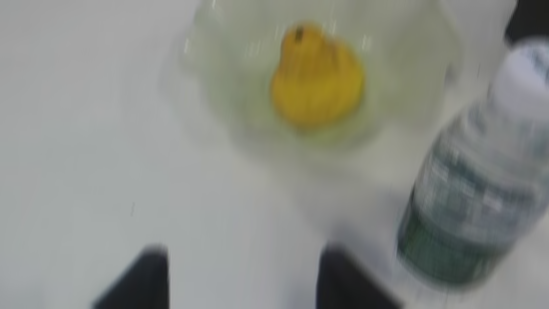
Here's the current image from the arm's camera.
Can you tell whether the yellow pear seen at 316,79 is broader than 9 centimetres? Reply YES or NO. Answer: NO
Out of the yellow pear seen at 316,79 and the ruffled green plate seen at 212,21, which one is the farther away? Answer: the ruffled green plate
